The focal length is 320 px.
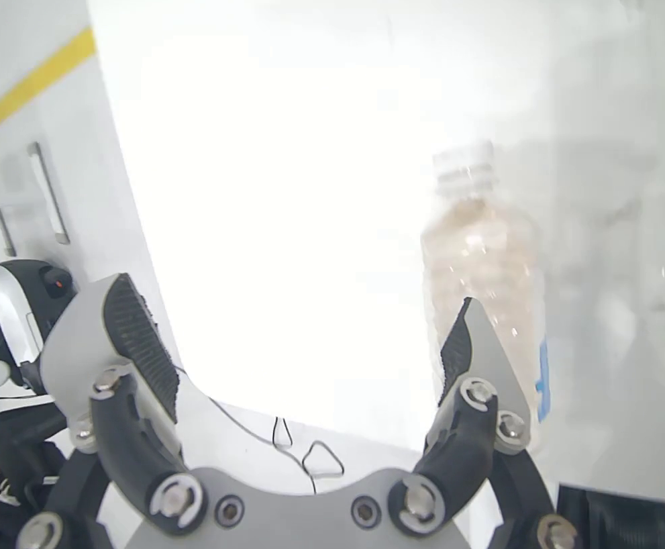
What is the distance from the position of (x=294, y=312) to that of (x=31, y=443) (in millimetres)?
1696

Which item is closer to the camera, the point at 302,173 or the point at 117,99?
the point at 302,173

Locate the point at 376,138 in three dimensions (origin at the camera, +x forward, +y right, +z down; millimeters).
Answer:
(221, 30, -91)

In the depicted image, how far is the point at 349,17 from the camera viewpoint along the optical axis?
206 millimetres

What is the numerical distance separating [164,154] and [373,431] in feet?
1.081

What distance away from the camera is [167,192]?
12.15 inches

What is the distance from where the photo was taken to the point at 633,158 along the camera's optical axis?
17.4 cm

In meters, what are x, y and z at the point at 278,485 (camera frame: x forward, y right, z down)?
(1.320, -0.232, 0.915)

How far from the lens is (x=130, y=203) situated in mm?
1210

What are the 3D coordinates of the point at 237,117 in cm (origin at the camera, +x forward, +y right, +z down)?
(25.5, -7.6, -12.7)

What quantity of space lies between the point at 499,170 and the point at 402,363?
0.154m

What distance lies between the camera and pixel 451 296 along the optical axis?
0.223 m

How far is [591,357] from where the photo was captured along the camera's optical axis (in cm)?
20.9

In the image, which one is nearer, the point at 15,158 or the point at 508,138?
the point at 508,138

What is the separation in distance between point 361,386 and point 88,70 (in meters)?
1.517

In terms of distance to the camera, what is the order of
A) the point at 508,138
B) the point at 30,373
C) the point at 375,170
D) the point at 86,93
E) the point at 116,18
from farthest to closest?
1. the point at 30,373
2. the point at 86,93
3. the point at 116,18
4. the point at 375,170
5. the point at 508,138

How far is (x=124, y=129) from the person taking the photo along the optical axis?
30.7cm

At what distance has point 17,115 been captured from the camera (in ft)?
4.366

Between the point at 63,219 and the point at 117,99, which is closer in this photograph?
the point at 117,99

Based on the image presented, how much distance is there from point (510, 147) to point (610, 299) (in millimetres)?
108

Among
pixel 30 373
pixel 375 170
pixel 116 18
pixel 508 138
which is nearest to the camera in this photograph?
pixel 508 138

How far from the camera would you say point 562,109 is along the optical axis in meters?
0.180

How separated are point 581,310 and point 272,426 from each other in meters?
1.248
